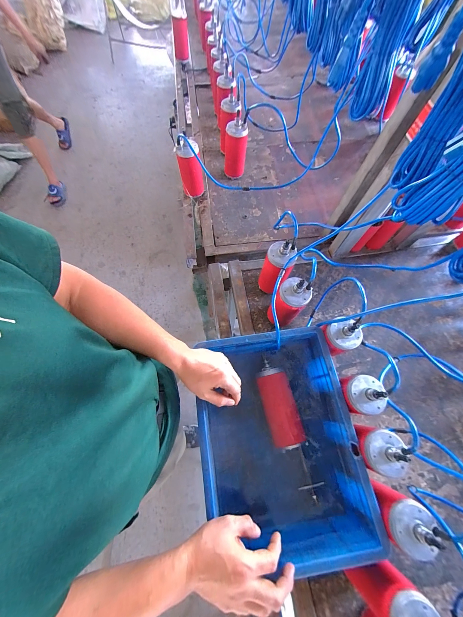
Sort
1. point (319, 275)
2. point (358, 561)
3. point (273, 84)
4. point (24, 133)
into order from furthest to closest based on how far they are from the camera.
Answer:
point (24, 133), point (273, 84), point (319, 275), point (358, 561)

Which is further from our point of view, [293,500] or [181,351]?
[293,500]

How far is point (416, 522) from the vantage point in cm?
36.8

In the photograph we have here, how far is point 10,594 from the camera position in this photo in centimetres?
15.7

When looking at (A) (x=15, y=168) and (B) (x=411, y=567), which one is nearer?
(B) (x=411, y=567)

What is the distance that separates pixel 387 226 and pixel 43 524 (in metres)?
0.90

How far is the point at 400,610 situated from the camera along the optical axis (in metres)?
0.33

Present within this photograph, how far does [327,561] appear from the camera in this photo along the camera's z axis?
367mm

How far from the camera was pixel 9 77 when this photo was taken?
51.05 inches

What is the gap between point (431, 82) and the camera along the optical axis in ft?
0.89

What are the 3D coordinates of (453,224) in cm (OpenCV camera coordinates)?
(77.0, -29.4, 78.3)

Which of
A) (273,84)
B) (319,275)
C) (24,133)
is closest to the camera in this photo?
(319,275)

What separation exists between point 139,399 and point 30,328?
171mm

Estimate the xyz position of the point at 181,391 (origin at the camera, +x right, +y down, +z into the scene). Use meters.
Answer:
(-0.292, 0.481, 1.292)

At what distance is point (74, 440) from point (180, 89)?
60.23 inches

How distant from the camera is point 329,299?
27.54 inches

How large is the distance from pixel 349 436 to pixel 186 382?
13.05 inches

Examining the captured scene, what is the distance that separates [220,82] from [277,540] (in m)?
1.32

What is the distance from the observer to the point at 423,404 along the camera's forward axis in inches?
23.41

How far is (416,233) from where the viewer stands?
0.69 m

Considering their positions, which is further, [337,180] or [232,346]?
[337,180]

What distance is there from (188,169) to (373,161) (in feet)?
1.77

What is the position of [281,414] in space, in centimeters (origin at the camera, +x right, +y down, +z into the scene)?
(11.8, 25.2, 53.7)
